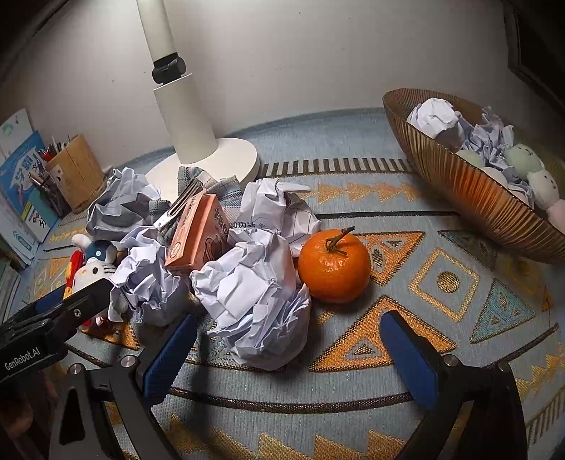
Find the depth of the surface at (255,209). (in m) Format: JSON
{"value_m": 0.130}
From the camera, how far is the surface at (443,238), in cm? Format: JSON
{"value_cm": 13.5}
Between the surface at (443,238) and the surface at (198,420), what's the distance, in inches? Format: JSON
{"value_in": 8.0}
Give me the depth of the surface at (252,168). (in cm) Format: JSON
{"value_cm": 20.0}
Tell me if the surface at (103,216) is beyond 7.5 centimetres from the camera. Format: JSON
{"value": true}
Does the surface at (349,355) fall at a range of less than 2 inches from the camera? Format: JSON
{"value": false}
